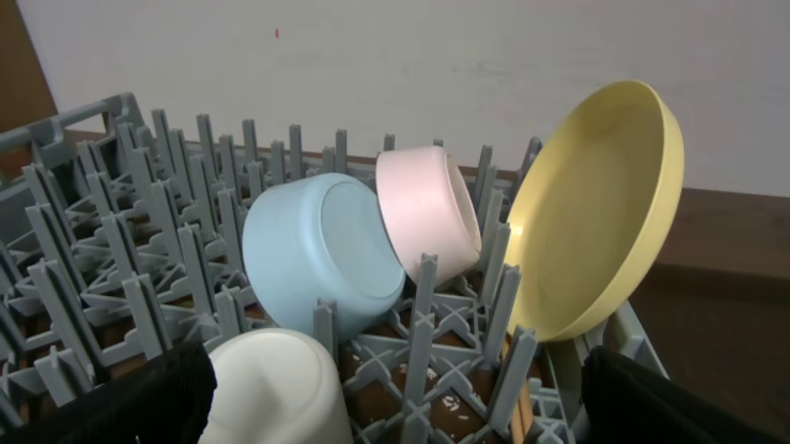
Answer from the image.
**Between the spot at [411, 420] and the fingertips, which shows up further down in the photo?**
The spot at [411, 420] is further down in the photo.

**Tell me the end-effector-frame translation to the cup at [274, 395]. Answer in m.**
The fingertips will meet the cup at [274, 395] after a gripper-frame move of 0.044 m left, 0.048 m down and 0.032 m forward.

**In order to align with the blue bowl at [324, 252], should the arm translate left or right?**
Left, judging by the image.

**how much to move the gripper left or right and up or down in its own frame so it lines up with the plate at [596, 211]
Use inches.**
To line the gripper up with the plate at [596, 211] in its own frame, it should move 5.3 in right and 1.6 in down.

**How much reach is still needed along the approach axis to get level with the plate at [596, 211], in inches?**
6.9 in ahead.

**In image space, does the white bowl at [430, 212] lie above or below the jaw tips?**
The white bowl at [430, 212] appears above the jaw tips in the 2D image.

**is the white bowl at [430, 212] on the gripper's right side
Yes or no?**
Yes.

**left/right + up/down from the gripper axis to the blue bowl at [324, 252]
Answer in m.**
It's 0.041 m left and 0.043 m down in the gripper's frame.

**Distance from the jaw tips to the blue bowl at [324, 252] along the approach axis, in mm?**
About 126 mm.

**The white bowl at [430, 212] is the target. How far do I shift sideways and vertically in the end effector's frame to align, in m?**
Go 0.022 m right and 0.044 m down.

